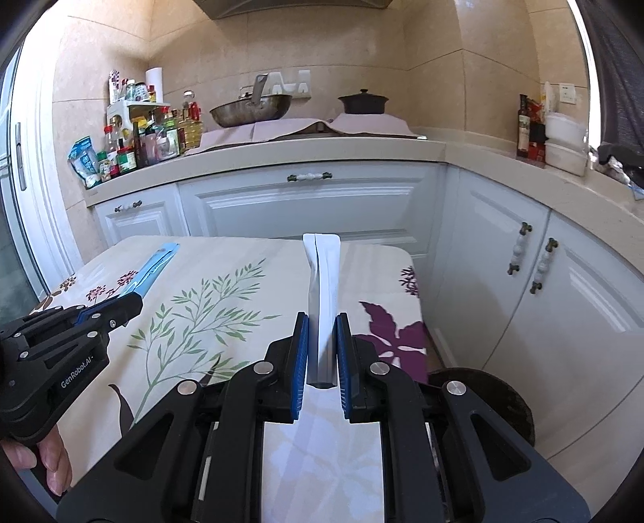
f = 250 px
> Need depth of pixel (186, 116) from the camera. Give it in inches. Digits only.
30.1
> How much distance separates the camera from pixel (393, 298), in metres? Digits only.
0.309
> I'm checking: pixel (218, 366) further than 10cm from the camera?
Yes.
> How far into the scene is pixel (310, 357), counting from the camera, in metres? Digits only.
0.109
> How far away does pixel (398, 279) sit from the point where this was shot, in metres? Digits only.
0.343
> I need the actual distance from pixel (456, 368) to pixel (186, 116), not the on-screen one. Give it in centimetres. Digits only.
117.5
